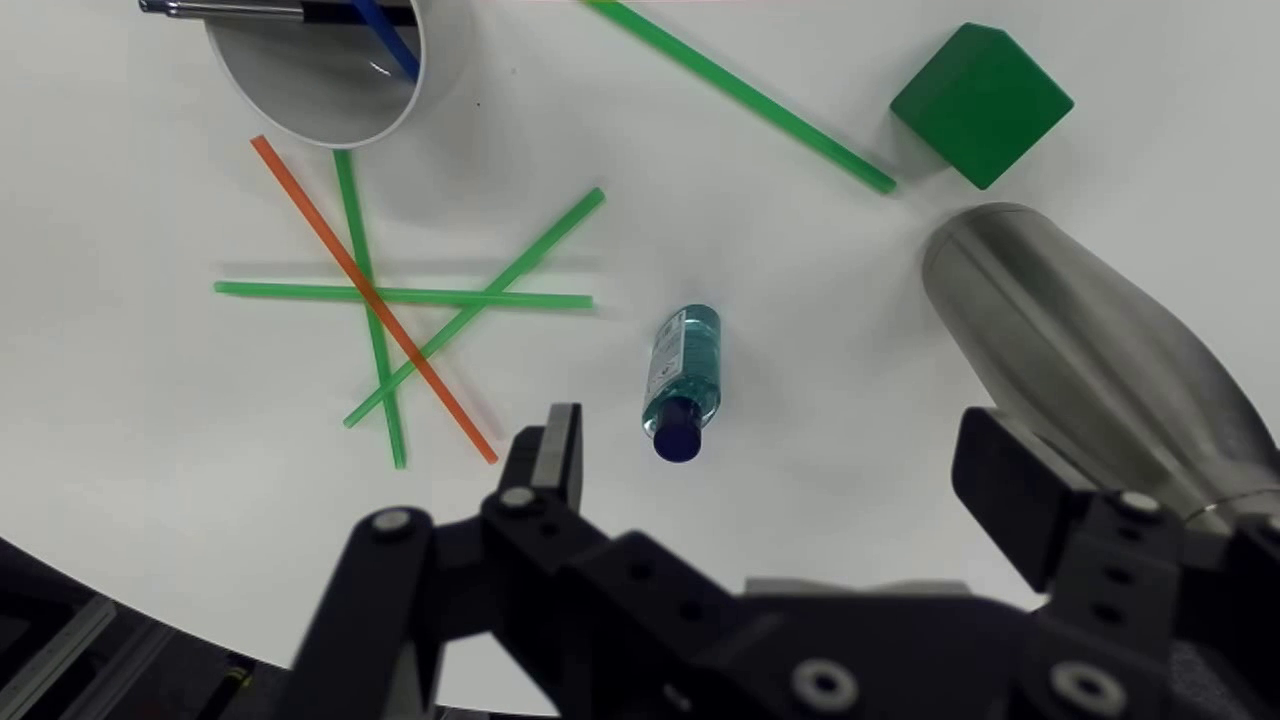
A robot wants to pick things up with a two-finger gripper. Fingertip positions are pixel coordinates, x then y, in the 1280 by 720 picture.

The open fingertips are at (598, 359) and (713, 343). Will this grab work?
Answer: No

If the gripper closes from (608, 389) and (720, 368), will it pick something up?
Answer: No

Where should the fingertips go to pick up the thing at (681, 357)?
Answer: [[626, 404], [724, 403]]

